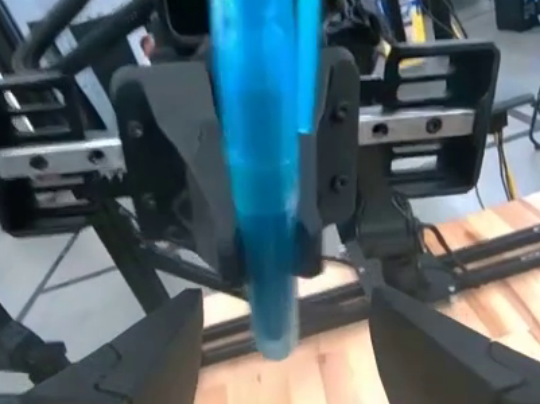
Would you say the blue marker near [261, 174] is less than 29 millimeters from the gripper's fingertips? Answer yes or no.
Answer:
no
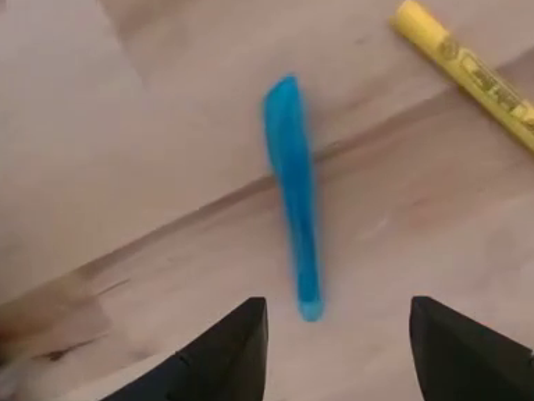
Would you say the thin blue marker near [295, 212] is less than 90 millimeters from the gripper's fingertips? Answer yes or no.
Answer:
yes
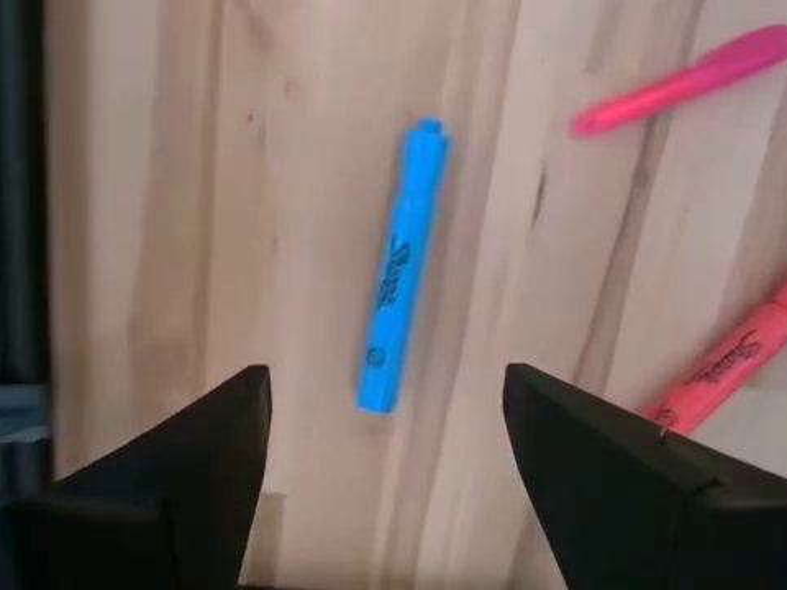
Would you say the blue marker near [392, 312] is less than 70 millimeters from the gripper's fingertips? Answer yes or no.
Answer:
no
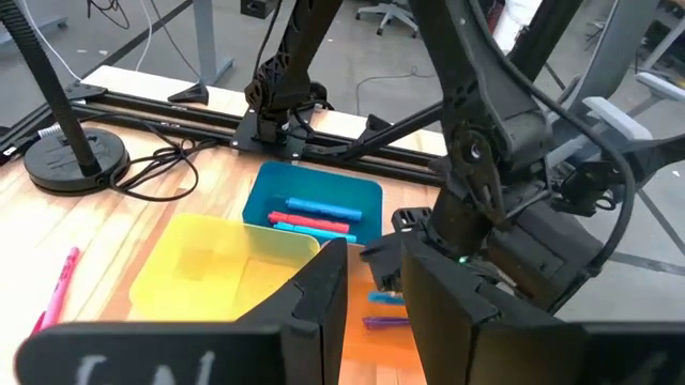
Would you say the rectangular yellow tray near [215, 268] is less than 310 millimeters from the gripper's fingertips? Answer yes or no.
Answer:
no
